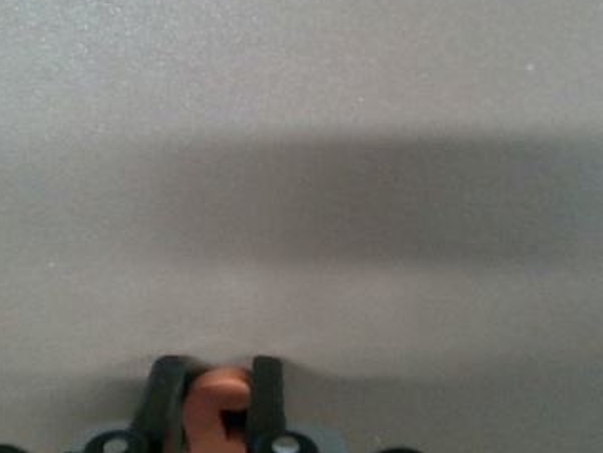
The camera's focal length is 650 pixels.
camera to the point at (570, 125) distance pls 5.9 in
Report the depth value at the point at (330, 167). 5.9 in
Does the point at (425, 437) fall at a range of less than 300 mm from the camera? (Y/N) Y
